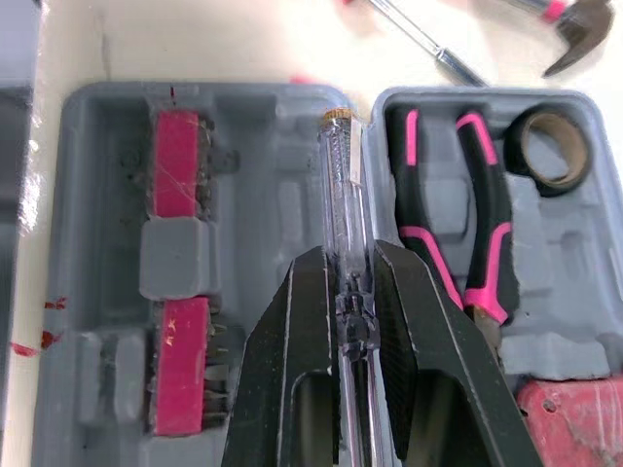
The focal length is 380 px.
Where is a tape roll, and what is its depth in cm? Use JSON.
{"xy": [546, 121], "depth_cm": 18.3}
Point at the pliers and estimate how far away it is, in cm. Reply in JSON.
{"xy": [490, 301], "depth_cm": 15.4}
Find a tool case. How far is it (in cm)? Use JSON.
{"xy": [563, 335], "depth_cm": 16.5}
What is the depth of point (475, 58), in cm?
20.1
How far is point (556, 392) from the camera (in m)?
0.154
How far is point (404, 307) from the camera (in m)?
0.068
